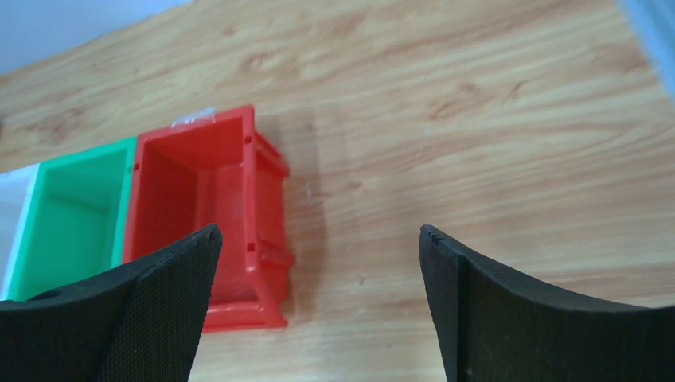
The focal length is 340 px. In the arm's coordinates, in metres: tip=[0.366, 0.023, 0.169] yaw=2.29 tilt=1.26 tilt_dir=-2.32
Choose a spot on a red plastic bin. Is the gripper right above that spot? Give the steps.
Red plastic bin: pixel (212, 170)
Spot straight below the gripper: (381, 278)
Gap right in the image ≈ -0.178 m
Gap up in the image ≈ 0.119 m
Image right, in the arm's axes = (cos(yaw), sin(yaw)) = (cos(2.29), sin(2.29)) = (-0.659, 0.752)
Image up, in the arm's axes = (-sin(yaw), cos(yaw)) = (-0.752, -0.659)
Move = gap right × image right + gap up × image up = -0.178 × (-0.659, 0.752) + 0.119 × (-0.752, -0.659) = (0.028, -0.212) m
Target = tip + move = (0.366, 0.023) + (0.028, -0.212) = (0.394, -0.189) m
Distance to move = √(0.028² + (-0.212)²) = 0.214 m
Lined up (within 0.02 m)? 0.214 ≥ 0.02, so no
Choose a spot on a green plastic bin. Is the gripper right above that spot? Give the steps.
Green plastic bin: pixel (76, 219)
Spot straight below the gripper: (381, 278)
Gap right in the image ≈ -0.313 m
Gap up in the image ≈ 0.064 m
Image right, in the arm's axes = (cos(yaw), sin(yaw)) = (cos(2.29), sin(2.29)) = (-0.659, 0.752)
Image up, in the arm's axes = (-sin(yaw), cos(yaw)) = (-0.752, -0.659)
Move = gap right × image right + gap up × image up = -0.313 × (-0.659, 0.752) + 0.064 × (-0.752, -0.659) = (0.158, -0.278) m
Target = tip + move = (0.366, 0.023) + (0.158, -0.278) = (0.524, -0.255) m
Distance to move = √(0.158² + (-0.278)²) = 0.320 m
Lined up (within 0.02 m)? 0.320 ≥ 0.02, so no
